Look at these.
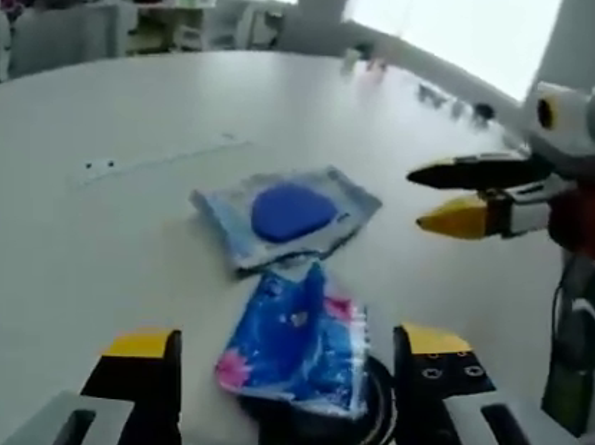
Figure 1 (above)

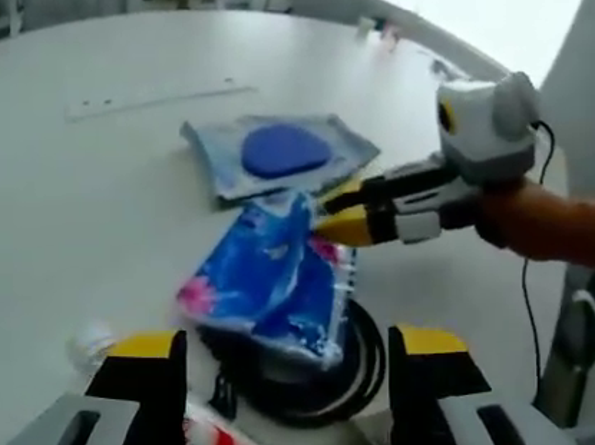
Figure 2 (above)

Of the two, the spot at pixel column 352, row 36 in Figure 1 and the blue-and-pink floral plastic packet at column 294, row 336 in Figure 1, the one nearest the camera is the blue-and-pink floral plastic packet at column 294, row 336 in Figure 1.
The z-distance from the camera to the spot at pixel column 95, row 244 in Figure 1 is 25.9 centimetres.
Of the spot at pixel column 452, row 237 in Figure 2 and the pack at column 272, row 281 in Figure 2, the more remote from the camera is the spot at pixel column 452, row 237 in Figure 2.
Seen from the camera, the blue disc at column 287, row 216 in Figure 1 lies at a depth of 34.8 centimetres.
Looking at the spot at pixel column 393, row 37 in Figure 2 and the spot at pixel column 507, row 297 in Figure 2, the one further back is the spot at pixel column 393, row 37 in Figure 2.
